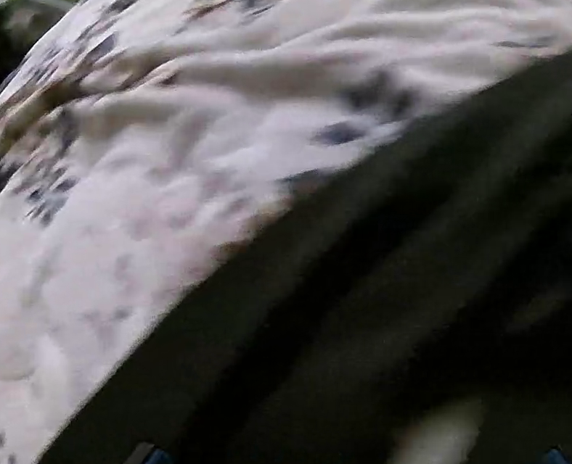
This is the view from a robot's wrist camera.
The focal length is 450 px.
Pixel (149, 14) is how far from pixel (6, 259)? [cm] Number only.
29
distance from camera to pixel (15, 172)? [cm] Number only.
39
For my depth test, please say which of pixel (25, 65) and pixel (371, 322) is the farther object.
pixel (25, 65)
Give me the range from the camera to pixel (76, 135). [cm] Number only.
36
Pixel (149, 14) farther than pixel (6, 259) by? [cm] Number only.
11
How far does pixel (551, 251) lie from the point of view of this shot? [cm] Number only.
14
